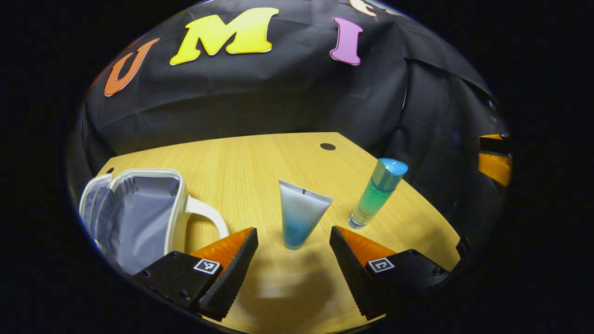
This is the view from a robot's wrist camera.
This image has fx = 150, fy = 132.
- Say the depth of the point at (349,63).
- approximately 14.9 inches
- Say the depth of the point at (345,106).
- approximately 19.7 inches
- Say the depth of the point at (228,208).
- approximately 9.0 inches
- Say the depth of the point at (414,214).
- approximately 9.6 inches
- Say the depth of the point at (355,222).
- approximately 8.3 inches
- Say the depth of the point at (274,224).
- approximately 8.5 inches
